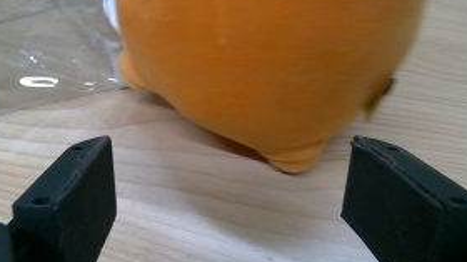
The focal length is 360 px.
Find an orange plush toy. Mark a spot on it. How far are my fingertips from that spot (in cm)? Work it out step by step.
Where the fingertips would meet: pixel (229, 169), depth: about 11.2 cm
Orange plush toy: pixel (269, 32), depth: about 11.4 cm
Ahead = object depth - fingertip depth = 11.4 - 11.2 = 0.2 cm
Right of the fingertips: about 1.3 cm
Down from the fingertips: about -4.3 cm
Distance = sqrt(ahead^2 + right^2 + down^2) = sqrt(0.2^2 + 1.3^2 + (-4.3)^2) = 4.5 cm
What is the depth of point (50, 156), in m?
0.191
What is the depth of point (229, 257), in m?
0.150
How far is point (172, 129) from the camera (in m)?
0.195
